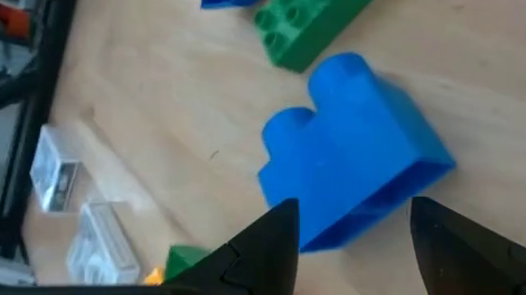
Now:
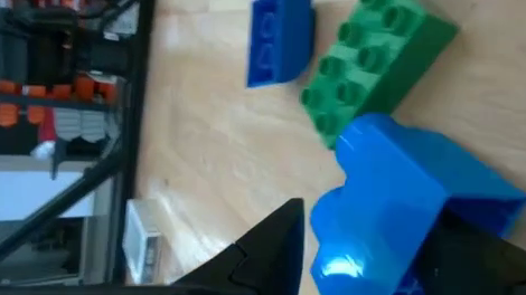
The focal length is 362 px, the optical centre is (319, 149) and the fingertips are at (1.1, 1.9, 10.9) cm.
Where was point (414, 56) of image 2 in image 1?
out of view
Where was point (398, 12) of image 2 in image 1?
out of view
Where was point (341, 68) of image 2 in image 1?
out of view
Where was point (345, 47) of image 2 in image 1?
out of view
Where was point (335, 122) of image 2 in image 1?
[281, 40]
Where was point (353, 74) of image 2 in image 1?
[303, 0]
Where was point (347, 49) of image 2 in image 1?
out of view
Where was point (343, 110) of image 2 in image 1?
[289, 30]
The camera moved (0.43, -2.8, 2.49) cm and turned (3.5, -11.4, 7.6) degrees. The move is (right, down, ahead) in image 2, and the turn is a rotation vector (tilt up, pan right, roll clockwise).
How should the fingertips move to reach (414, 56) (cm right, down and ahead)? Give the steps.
In image 1: out of view, so can't triangulate
Depth ≈ 12.4 cm
Right of the camera = (x - centre x) · depth / focal length = (414 - 319) · 12.4 / 362 = 3.3 cm
Down from the camera = (y - centre y) · depth / focal length = (56 - 149) · 12.4 / 362 = -3.2 cm
From the fingertips = (right, down, depth) - fingertips = (3.3, -3.2, 12.4) - (1.1, 1.9, 10.9) = (2.2, -5.1, 1.5) cm
Would closing now pinch that exact spot? no
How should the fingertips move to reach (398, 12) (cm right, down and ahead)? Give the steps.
In image 1: out of view, so can't triangulate
Depth ≈ 11.7 cm
Right of the camera = (x - centre x) · depth / focal length = (398 - 319) · 11.7 / 362 = 2.6 cm
Down from the camera = (y - centre y) · depth / focal length = (12 - 149) · 11.7 / 362 = -4.4 cm
From the fingertips = (right, down, depth) - fingertips = (2.6, -4.4, 11.7) - (1.1, 1.9, 10.9) = (1.5, -6.3, 0.8) cm
Would closing now pinch that exact spot? no
